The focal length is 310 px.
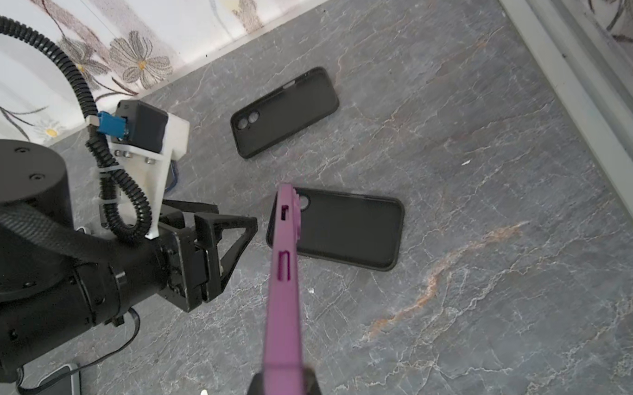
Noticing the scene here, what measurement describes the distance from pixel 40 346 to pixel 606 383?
1.283 feet

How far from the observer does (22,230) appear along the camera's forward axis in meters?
0.13

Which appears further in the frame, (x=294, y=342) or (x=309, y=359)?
(x=309, y=359)

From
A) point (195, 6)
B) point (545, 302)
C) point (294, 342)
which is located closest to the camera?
point (294, 342)

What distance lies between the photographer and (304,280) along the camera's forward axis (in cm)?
34.7

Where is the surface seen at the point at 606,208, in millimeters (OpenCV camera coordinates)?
(242, 10, 294)

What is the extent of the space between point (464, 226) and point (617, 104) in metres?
0.19

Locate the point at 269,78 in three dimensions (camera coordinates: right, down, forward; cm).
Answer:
(-7.3, -16.6, 47.4)

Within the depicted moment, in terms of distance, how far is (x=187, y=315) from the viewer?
1.223 ft

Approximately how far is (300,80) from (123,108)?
274mm

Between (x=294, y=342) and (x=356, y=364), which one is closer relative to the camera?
(x=294, y=342)

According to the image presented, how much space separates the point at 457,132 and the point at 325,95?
16.4 cm

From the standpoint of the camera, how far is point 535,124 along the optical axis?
0.34 metres

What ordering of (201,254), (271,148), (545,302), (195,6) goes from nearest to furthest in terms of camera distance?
(201,254) → (545,302) → (271,148) → (195,6)

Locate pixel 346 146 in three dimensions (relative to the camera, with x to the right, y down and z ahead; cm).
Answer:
(3.4, -5.7, 39.3)

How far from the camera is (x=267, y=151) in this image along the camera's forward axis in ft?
1.40

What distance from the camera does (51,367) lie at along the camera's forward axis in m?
0.41

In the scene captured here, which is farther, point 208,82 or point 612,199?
point 208,82

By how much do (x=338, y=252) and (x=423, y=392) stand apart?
0.464 ft

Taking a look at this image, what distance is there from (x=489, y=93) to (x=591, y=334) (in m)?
0.23

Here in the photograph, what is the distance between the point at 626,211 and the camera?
289 millimetres

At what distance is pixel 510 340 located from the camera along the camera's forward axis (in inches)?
10.92

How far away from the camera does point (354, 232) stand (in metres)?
0.35
